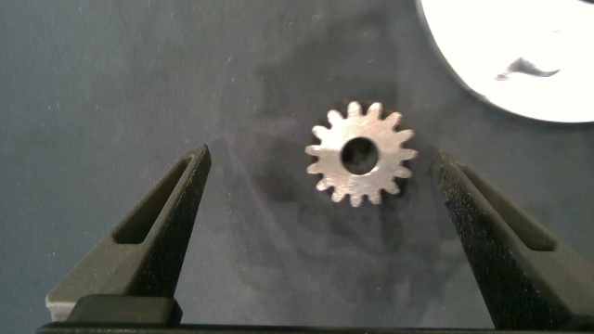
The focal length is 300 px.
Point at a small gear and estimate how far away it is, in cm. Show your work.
Location: (359, 129)
Endpoints: (357, 102), (365, 195)
Apparent span = sqrt((365 - 357)**2 + (195 - 102)**2) = 93 px
Actual span ~ 4.2 cm
Depth = focal length * actual span / apparent span = 300 * 4.2 / 93 = 13.5 cm
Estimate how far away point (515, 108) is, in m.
0.13
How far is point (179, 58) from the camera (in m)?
0.14
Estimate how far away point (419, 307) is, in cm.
16.6
